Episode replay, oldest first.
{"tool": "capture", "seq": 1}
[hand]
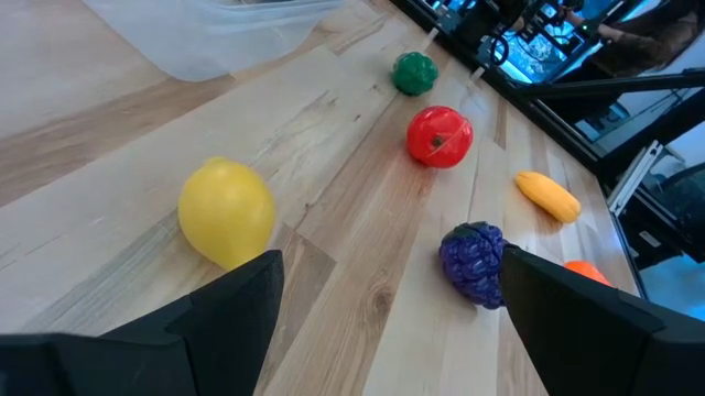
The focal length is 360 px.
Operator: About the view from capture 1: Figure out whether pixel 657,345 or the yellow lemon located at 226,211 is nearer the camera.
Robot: pixel 657,345
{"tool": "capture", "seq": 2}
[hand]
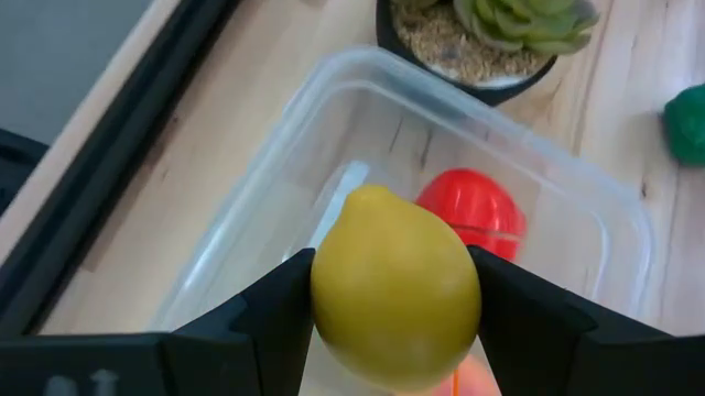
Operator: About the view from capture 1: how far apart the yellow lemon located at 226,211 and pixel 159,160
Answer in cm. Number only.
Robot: 7.1
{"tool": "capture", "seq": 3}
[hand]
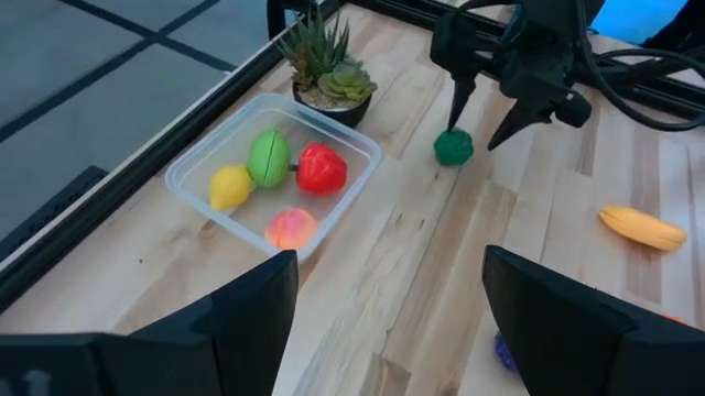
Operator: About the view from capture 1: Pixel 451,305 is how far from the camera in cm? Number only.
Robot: 25.1
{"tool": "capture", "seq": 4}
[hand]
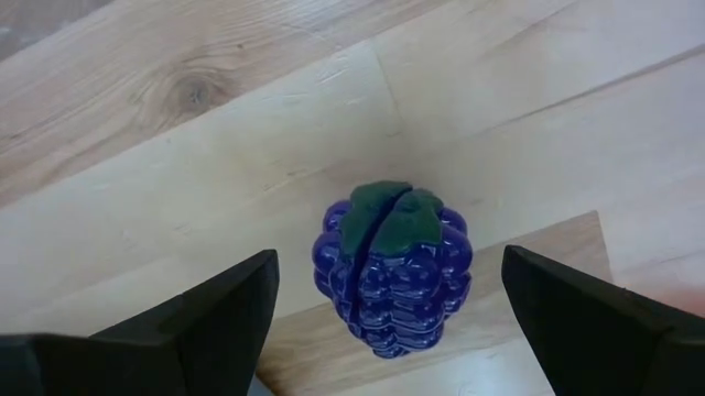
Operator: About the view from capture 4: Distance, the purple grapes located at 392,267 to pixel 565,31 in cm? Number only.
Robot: 9.6
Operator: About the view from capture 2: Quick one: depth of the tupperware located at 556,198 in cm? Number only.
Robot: 23.3
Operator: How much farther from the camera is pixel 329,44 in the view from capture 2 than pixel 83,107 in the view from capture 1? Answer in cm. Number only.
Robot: 4.5
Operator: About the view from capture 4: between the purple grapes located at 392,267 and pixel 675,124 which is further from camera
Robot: pixel 675,124
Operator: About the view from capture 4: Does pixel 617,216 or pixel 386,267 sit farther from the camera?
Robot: pixel 617,216
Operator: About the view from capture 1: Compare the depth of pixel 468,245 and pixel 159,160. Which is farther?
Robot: pixel 468,245
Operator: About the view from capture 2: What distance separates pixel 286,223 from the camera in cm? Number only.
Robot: 20.2
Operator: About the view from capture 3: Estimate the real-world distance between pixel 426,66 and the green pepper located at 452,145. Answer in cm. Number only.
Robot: 21.4
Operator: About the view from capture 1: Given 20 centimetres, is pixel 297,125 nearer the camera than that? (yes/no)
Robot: No
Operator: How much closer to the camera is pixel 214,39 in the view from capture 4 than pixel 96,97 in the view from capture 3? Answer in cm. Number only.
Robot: 158.1
